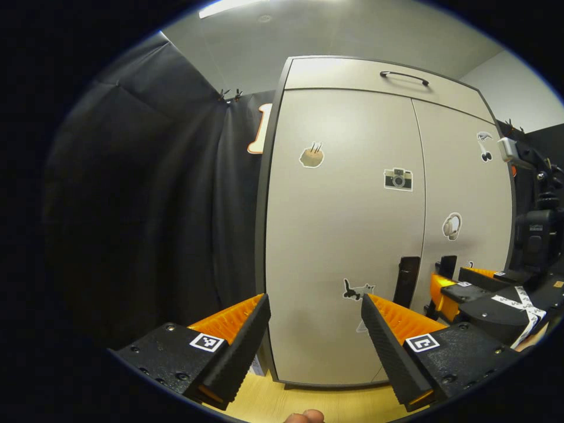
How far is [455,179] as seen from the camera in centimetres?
21.1

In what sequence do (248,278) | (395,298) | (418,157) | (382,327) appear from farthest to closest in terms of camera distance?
(248,278)
(418,157)
(395,298)
(382,327)

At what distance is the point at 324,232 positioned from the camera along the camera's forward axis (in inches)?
10.27

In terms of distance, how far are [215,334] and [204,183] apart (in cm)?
72.1

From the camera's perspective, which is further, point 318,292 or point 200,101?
point 200,101

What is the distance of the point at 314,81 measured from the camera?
27.4 cm

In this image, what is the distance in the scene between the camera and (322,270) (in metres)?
0.260

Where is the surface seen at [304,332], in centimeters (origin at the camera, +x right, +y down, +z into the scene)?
(2.7, 23.9, 26.5)

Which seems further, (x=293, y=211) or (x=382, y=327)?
(x=293, y=211)

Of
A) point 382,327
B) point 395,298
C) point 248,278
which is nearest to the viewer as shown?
point 382,327

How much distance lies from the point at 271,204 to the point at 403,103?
31.3cm

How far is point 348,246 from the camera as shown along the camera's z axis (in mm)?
252

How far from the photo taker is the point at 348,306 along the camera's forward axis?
249 mm

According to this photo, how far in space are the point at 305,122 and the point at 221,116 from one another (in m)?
0.686

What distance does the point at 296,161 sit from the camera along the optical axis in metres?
0.273

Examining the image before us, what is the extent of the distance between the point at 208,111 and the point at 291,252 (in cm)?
76.5

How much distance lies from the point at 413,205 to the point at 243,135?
74.1 centimetres

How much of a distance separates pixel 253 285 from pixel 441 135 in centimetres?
82.3

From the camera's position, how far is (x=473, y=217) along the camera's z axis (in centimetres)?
19.9

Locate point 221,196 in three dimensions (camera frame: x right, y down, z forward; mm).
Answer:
(-255, -70, 761)

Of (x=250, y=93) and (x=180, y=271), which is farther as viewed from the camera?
(x=250, y=93)

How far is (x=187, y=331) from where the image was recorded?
7.3 centimetres

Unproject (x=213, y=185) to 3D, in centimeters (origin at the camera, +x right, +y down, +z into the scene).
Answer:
(-29.7, -12.2, 76.6)
